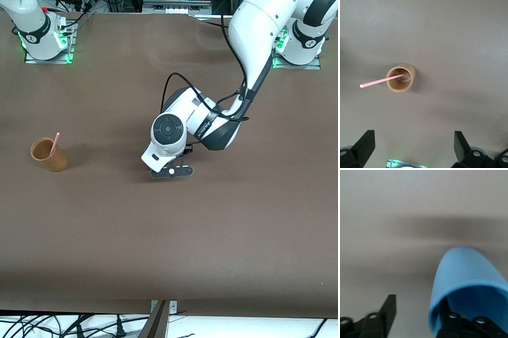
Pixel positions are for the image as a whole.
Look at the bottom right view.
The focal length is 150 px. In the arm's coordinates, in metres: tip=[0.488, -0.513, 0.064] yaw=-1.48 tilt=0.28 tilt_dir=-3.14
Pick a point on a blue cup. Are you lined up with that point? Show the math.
Blue cup: at (476, 283)
Spot straight below the gripper: (421, 268)
Gap right in the image: about 0.053 m
Gap up in the image: about 0.041 m (as if seen from straight overhead; perspective puts the point's pixel below the landing spot)
Image right, in the arm's axes = (cos(yaw), sin(yaw)) = (cos(-1.48), sin(-1.48)) = (0.091, -0.996)
Image up, in the arm's axes = (-sin(yaw), cos(yaw)) = (0.996, 0.091)
Move = gap right * image right + gap up * image up = 0.053 * (0.091, -0.996) + 0.041 * (0.996, 0.091) = (0.046, -0.049) m
Goal = tip + move = (0.488, -0.513) + (0.046, -0.049) = (0.534, -0.562) m
Length of the move = sqrt(0.046^2 + (-0.049)^2) = 0.067 m
Lined up (within 0.02 m)? 0.067 >= 0.02, so no
